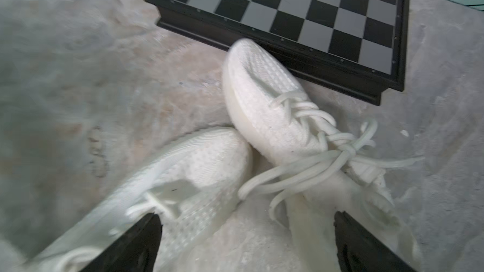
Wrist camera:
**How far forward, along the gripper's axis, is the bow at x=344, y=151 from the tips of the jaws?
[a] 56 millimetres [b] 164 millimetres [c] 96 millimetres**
a

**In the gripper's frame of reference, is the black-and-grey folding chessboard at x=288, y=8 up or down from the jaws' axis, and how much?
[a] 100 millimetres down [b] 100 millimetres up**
b

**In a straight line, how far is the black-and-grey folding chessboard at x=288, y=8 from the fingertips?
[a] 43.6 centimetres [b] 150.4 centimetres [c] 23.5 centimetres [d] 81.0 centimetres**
c

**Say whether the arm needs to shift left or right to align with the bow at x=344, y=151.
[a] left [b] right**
b

